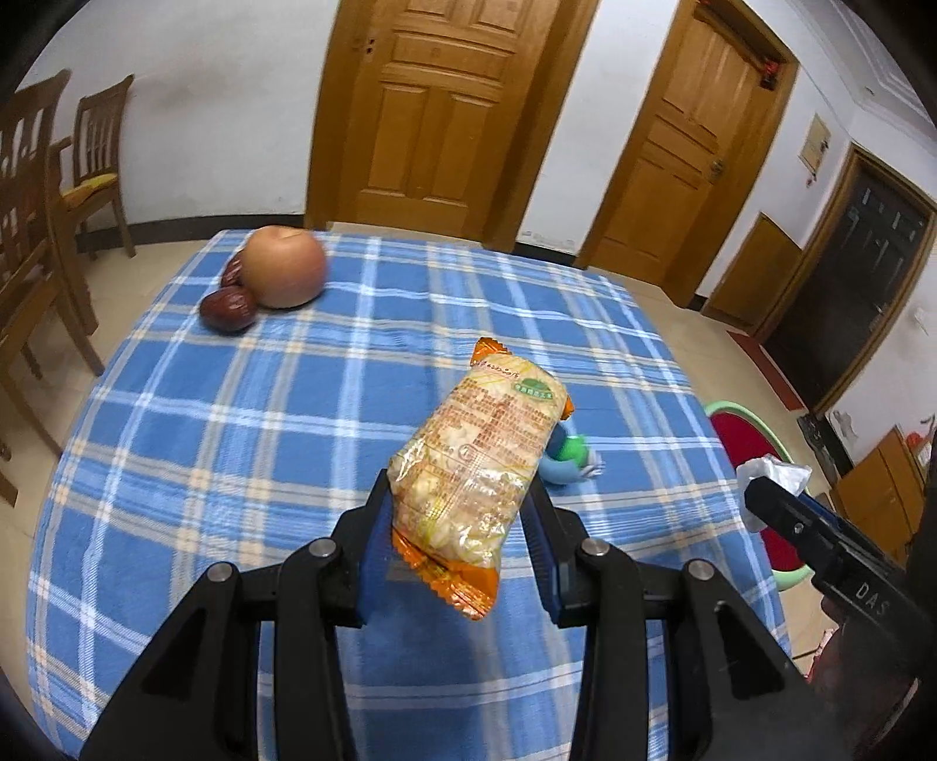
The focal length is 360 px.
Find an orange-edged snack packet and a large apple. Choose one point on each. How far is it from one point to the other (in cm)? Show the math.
Orange-edged snack packet: at (460, 479), depth ≈ 10.3 cm
Large apple: at (284, 265), depth ≈ 23.3 cm
Gap across the image ≈ 17.7 cm
Depth gap = 23.3 - 10.3 = 13.0 cm
Distance = √(gap across the image² + depth gap²) = √(17.7² + 13.0²) = 22.0 cm
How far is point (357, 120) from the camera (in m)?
1.243
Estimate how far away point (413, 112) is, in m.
1.259
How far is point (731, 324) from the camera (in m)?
2.198
